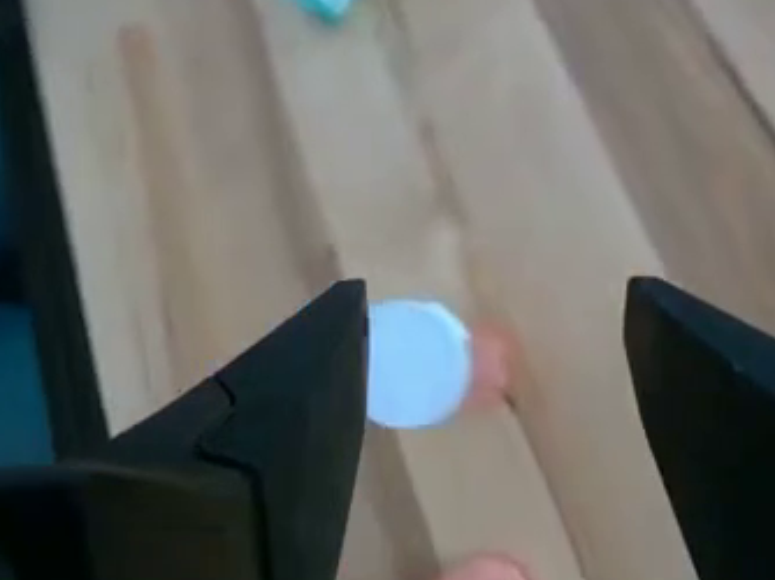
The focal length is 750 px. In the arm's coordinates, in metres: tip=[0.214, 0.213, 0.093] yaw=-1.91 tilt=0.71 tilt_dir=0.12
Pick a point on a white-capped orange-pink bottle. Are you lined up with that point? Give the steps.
White-capped orange-pink bottle: at (435, 365)
Going straight down, the gripper lands at: (613, 341)
Offset right in the picture ≈ -0.027 m
Offset up in the picture ≈ -0.007 m
Picture right, in the arm's axes = (cos(yaw), sin(yaw)) = (cos(-1.91), sin(-1.91)) = (-0.333, -0.943)
Picture up, in the arm's axes = (-sin(yaw), cos(yaw)) = (0.943, -0.333)
Move = offset right × picture right + offset up × picture up = -0.027 × (-0.333, -0.943) + (-0.007) × (0.943, -0.333) = (0.002, 0.028) m
Target = tip + move = (0.214, 0.213) + (0.002, 0.028) = (0.216, 0.241) m
Distance to move = √(0.002² + 0.028²) = 0.028 m
Lined up (within 0.02 m)? 0.028 ≥ 0.02, so no
